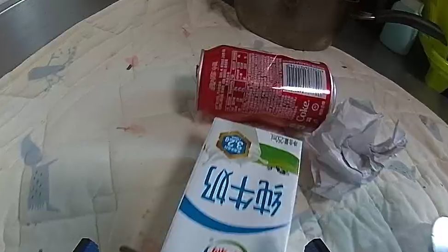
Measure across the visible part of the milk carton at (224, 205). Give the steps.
Real span ≈ 6.2 cm
Endpoints: (183, 193), (290, 226)
Span in pixels = √((290 − 183)² + (226 − 193)²) = 112 px
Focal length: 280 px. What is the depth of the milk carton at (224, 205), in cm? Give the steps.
Distance = focal length × real span ÷ span in pixels = 280 × 6.2 ÷ 112 = 15.5 cm
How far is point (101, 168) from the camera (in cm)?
21.6
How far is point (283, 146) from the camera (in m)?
0.182
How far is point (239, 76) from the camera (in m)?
0.201
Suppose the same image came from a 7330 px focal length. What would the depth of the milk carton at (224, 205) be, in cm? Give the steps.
Distance = focal length × real span ÷ span in pixels = 7330 × 6.2 ÷ 112 = 405.8 cm
